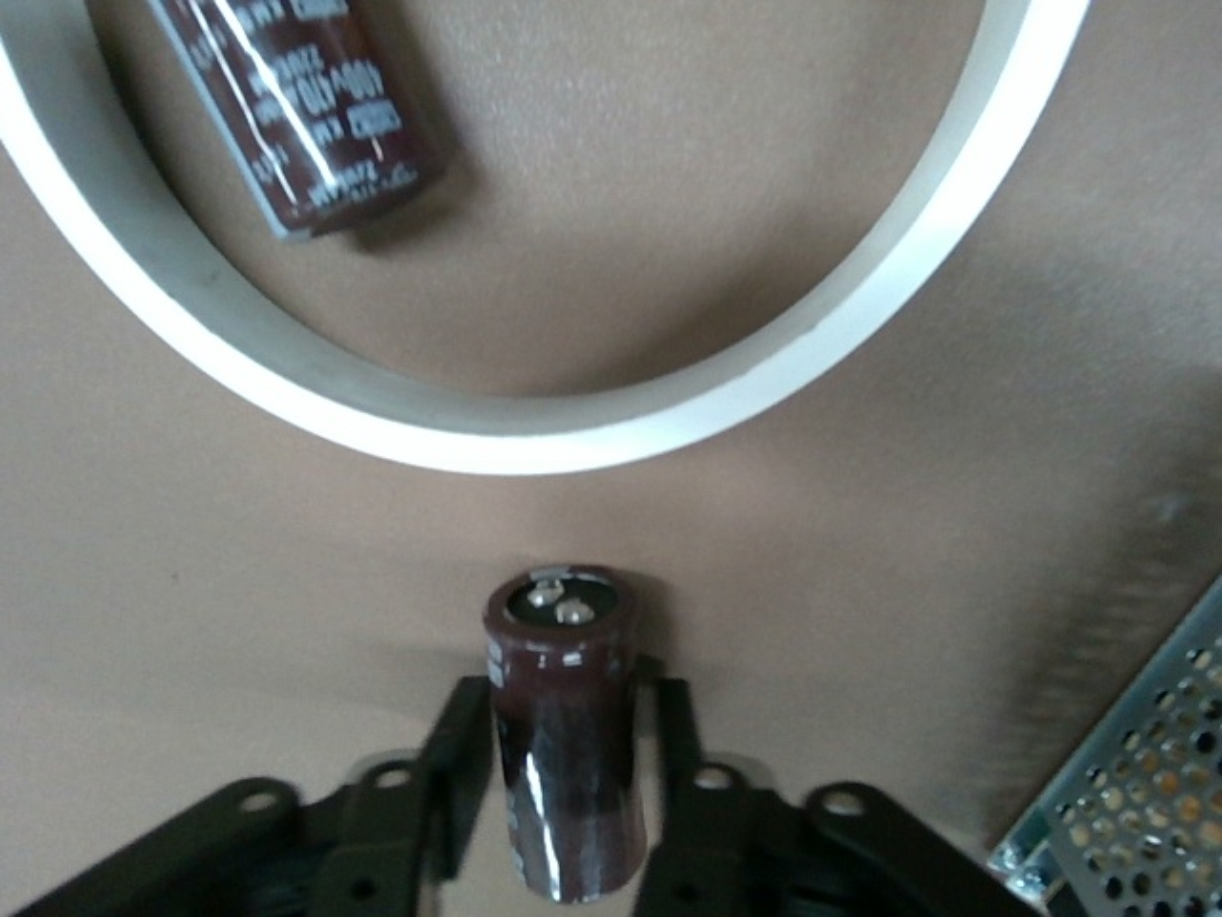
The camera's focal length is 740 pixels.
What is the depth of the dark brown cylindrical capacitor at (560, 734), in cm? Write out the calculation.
Real span ≈ 2.5 cm
Edge pixels: (500, 736), (633, 732)
Apparent span = √((633 - 500)² + (736 - 732)²) = 133 px
Distance = focal length · real span / apparent span = 740 · 2.5 / 133 = 13.9 cm
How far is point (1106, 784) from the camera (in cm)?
14.9
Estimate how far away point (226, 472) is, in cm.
15.2
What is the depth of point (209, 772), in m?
0.18
